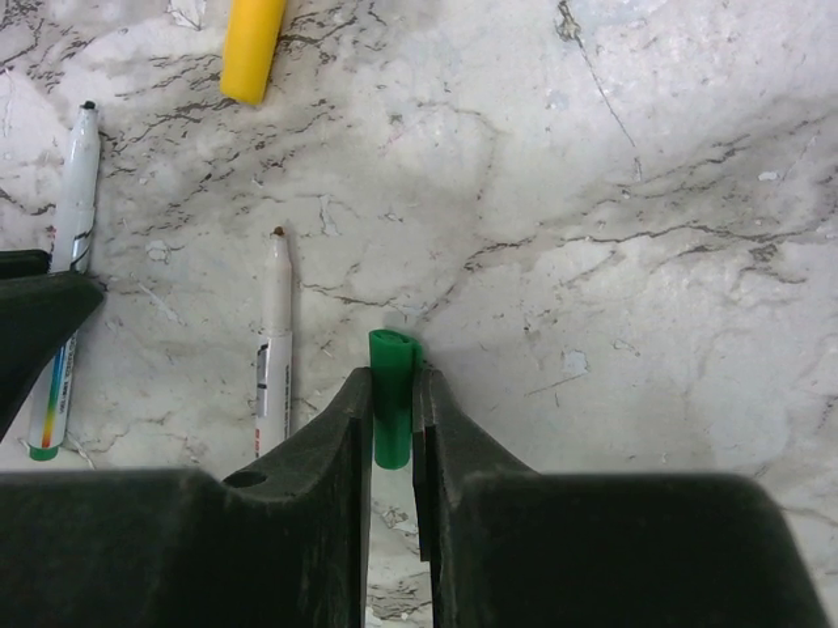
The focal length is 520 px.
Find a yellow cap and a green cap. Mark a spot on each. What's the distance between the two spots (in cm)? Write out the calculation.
Yellow cap: at (252, 45), depth ≈ 12.6 cm
Green cap: at (389, 346), depth ≈ 14.2 cm
Difference in the image plane ≈ 8.2 cm
Depth difference = 14.2 − 12.6 = 1.6 cm
Distance = √(difference in the image plane² + depth difference²) = √(8.2² + 1.6²) = 8.4 cm
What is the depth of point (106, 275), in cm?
16.7
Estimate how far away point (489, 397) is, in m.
0.150
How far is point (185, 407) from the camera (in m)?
0.176
